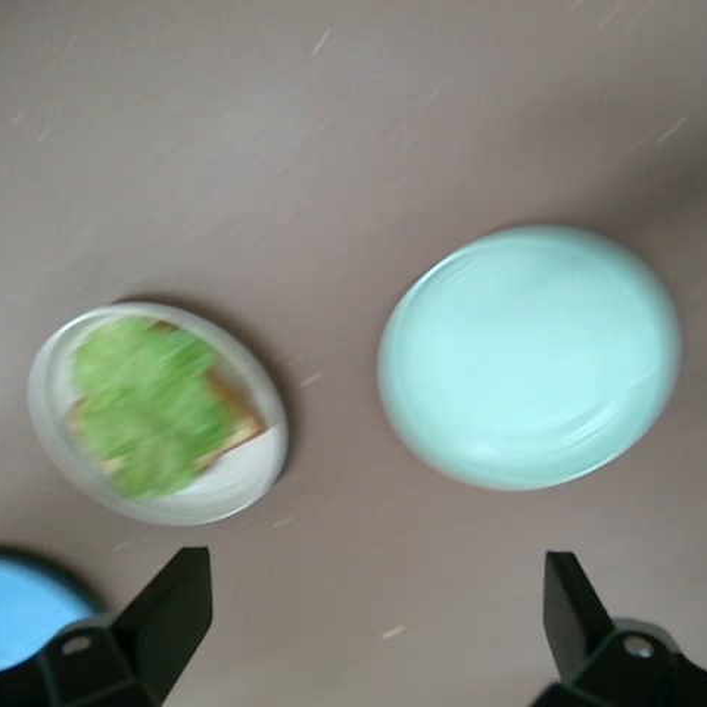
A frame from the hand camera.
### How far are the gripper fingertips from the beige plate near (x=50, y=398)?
about 16.3 in

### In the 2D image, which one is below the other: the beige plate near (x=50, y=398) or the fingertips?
the fingertips

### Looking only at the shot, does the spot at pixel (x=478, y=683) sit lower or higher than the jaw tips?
lower

